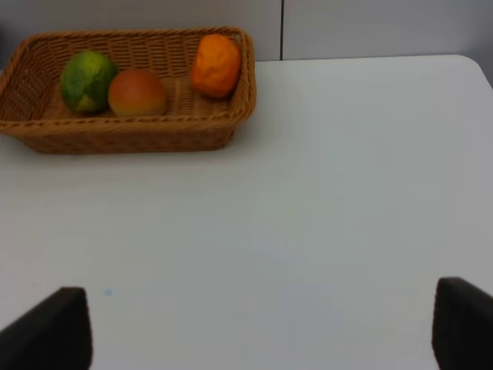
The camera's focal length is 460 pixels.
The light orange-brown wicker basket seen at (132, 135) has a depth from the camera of 50.8 cm.
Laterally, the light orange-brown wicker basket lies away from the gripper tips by 12.7 cm to the left.
